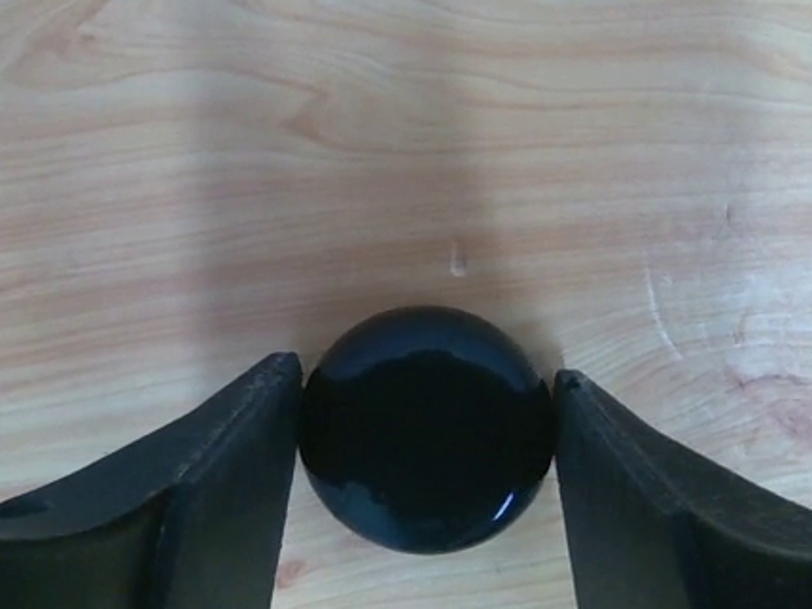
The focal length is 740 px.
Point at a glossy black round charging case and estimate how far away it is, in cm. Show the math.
Position in the image: (424, 426)
Endpoints: (337, 519), (514, 342)
Span in the image = √((514 - 337)² + (519 - 342)²) = 250 px
Physical span ≈ 4.7 cm
Depth = focal length × physical span / span in the image = 740 × 4.7 / 250 = 13.9 cm
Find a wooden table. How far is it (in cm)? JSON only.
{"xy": [415, 50], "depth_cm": 14.0}
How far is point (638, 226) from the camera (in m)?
0.145
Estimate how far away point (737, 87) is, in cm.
13.9
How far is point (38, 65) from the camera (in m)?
0.144
